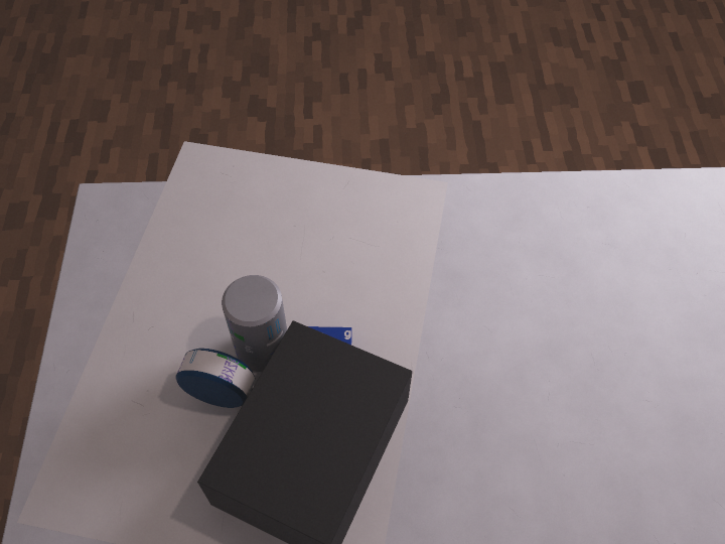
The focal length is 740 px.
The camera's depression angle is 57°.
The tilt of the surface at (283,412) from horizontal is 0°.
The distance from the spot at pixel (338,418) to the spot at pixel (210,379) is 147 mm.
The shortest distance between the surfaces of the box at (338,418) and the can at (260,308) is 8 mm.
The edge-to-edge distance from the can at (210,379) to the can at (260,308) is 18 mm.
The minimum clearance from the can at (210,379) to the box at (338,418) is 13 mm.
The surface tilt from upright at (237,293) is 90°.
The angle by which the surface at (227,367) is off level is 27°.
